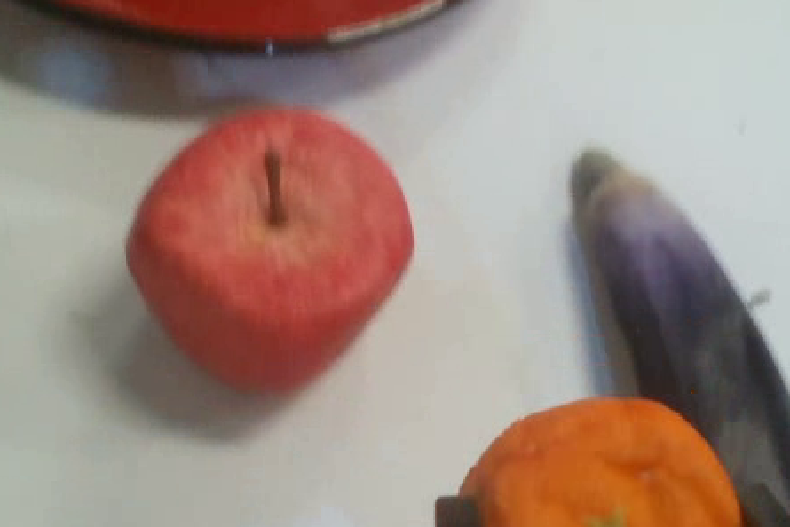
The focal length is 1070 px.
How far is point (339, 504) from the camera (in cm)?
30.4
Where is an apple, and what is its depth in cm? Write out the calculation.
Pixel: (270, 242)
Edges: (180, 346), (358, 139)
Size in the image = √((358 - 180)² + (346 - 139)²) = 273 px
Real size ≈ 7.1 cm
Depth = focal length · real size / size in the image = 1070 · 7.1 / 273 = 27.8 cm
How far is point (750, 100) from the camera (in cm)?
37.8
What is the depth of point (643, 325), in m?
0.32
